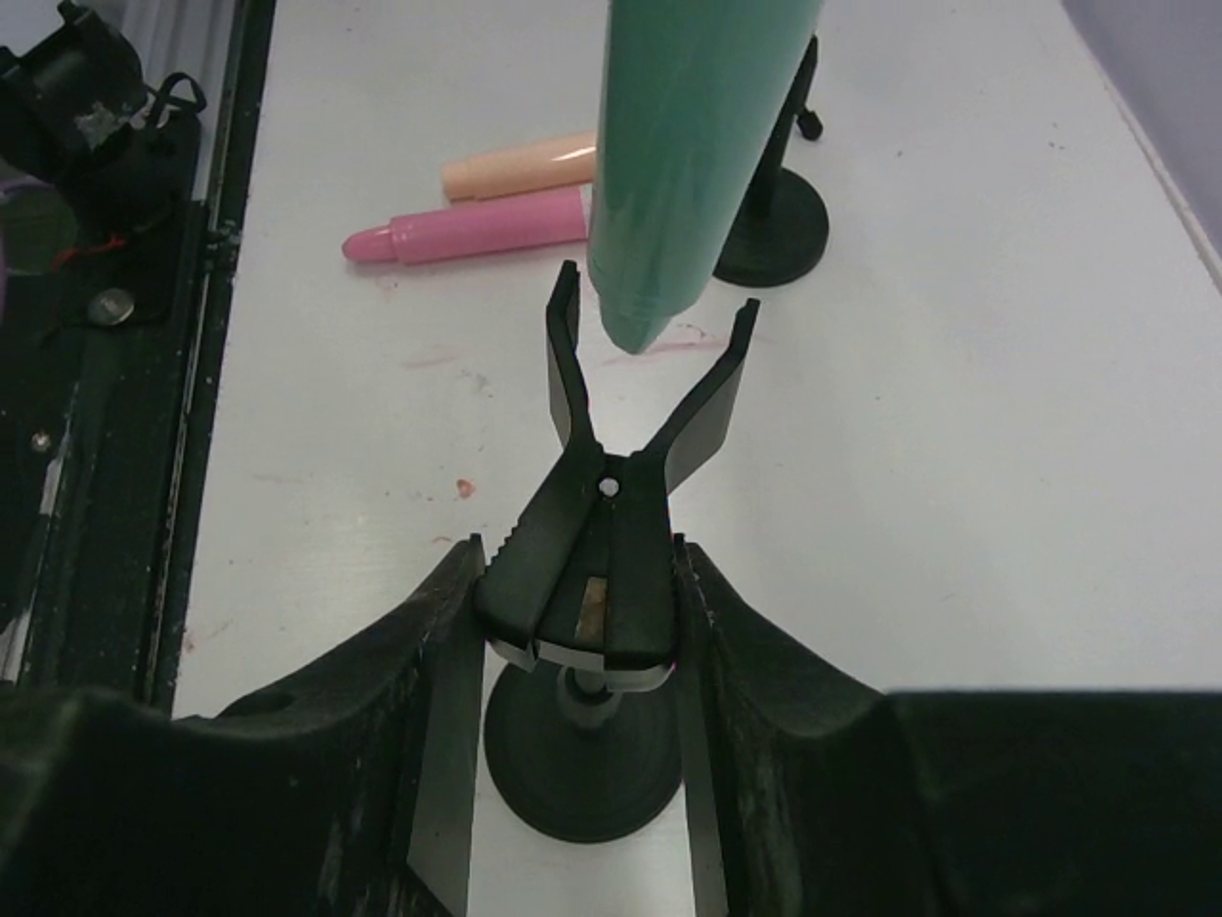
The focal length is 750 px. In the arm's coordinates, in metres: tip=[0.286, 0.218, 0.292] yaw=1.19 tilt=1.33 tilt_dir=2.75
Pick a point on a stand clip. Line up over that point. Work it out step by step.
Stand clip: pixel (590, 545)
Where the gripper would land: (585, 561)
Offset right in the picture ~ 0.001 m
Offset up in the picture ~ -0.004 m
Picture right, in the arm's axes = (cos(yaw), sin(yaw)) = (cos(1.19), sin(1.19)) = (0.372, 0.928)
Picture up, in the arm's axes = (-sin(yaw), cos(yaw)) = (-0.928, 0.372)
Move = offset right * picture right + offset up * picture up = 0.001 * (0.372, 0.928) + (-0.004) * (-0.928, 0.372) = (0.004, -0.001) m
Goal = tip + move = (0.286, 0.218) + (0.004, -0.001) = (0.290, 0.217) m
Distance to move = sqrt(0.004**2 + (-0.001)**2) = 0.004 m
Lined up before the move (within 0.02 m)? 0.004 < 0.02, so yes
